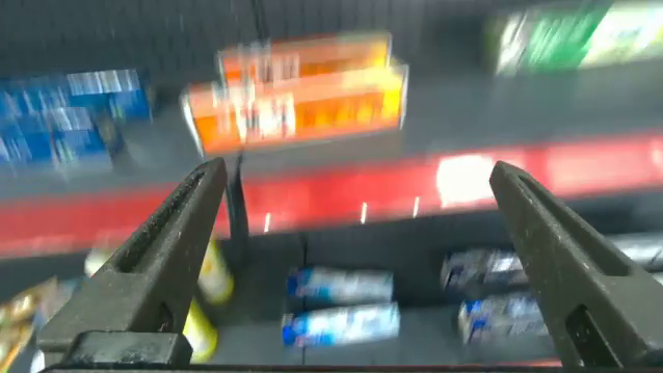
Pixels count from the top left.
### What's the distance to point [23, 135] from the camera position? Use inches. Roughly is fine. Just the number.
12

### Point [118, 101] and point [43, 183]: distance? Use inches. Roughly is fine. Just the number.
5

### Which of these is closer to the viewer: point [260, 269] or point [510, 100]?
point [510, 100]

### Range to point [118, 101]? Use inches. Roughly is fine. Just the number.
14

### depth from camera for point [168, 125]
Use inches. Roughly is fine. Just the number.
14

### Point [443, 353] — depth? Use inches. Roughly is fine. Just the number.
22

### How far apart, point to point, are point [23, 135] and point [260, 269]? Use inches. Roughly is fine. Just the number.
19

